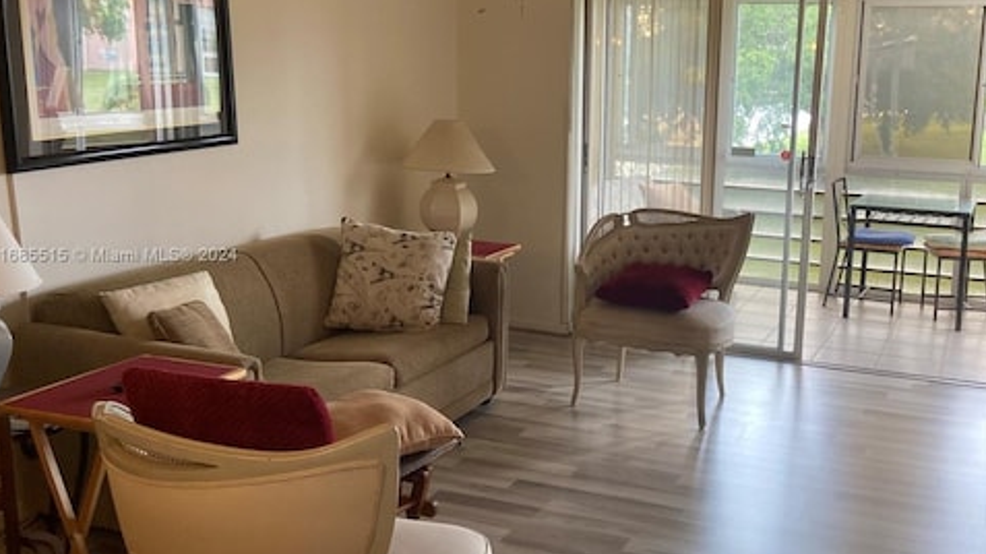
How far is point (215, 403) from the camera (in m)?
1.802
